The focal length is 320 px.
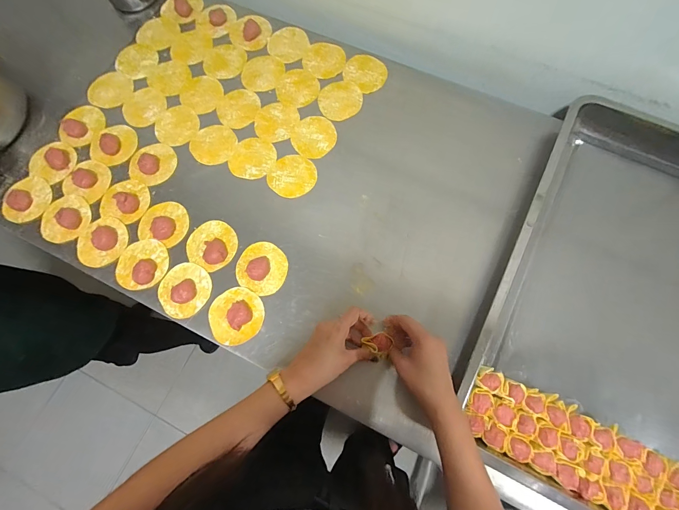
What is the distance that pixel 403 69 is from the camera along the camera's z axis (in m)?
0.630

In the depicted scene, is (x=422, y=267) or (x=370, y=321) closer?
(x=370, y=321)

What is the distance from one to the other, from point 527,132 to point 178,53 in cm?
68.6

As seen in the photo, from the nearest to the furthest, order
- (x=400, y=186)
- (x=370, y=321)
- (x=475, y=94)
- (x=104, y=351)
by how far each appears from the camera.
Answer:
1. (x=370, y=321)
2. (x=400, y=186)
3. (x=475, y=94)
4. (x=104, y=351)

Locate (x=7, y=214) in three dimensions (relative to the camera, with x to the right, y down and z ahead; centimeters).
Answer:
(-54.4, -6.7, 52.7)

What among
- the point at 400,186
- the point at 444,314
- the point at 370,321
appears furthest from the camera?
the point at 400,186

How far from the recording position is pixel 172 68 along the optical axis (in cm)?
62.5

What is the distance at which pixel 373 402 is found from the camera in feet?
1.516

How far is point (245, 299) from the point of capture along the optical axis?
50.1 cm

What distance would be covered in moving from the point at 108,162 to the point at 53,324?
370 millimetres

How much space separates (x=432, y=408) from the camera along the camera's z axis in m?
0.366

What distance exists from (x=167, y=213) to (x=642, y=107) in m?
0.817

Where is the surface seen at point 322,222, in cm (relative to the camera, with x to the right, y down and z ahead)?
(-2.8, -5.4, 53.1)

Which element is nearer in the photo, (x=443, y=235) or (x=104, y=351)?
(x=443, y=235)

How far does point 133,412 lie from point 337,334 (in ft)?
4.031

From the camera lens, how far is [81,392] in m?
1.181

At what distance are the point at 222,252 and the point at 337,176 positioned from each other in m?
0.228

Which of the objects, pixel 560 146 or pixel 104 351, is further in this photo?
pixel 104 351

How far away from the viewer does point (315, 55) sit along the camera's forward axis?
2.063 ft

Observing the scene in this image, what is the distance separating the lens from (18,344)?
61.2cm

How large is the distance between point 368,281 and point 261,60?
481mm

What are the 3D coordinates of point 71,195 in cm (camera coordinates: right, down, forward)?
(-45.5, -10.2, 54.7)

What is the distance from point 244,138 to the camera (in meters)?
0.583
